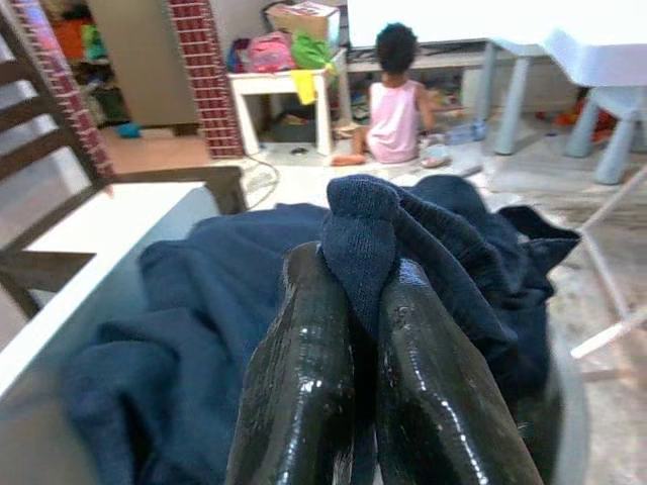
Comparing how far the surface at (228, 304) and the surface at (367, 276) are from the camera, the nearer is the surface at (367, 276).
Of the surface at (353, 248) and the surface at (533, 233), the one in front from the camera's view is the surface at (353, 248).
From the lens, the surface at (61, 76) is about 40.5 inches away.
Ranking the surface at (240, 271) and the surface at (162, 376) by depth, the farther comes out as the surface at (240, 271).
The vector from the surface at (228, 304) to the surface at (353, 248) has a length of 7.9 inches.
